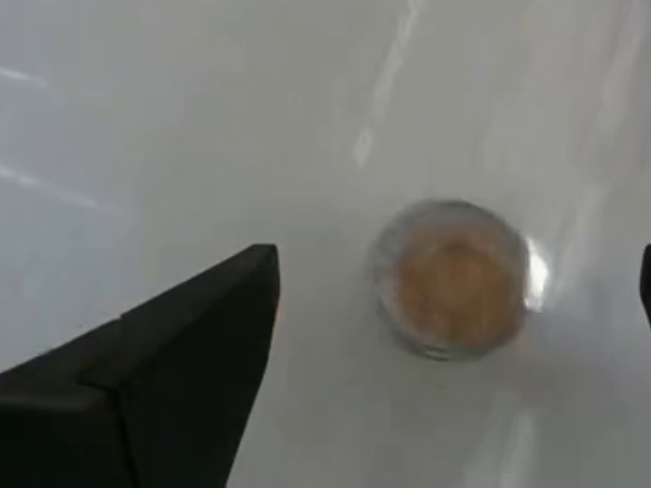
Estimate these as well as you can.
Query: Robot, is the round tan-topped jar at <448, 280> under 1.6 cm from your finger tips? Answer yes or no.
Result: No
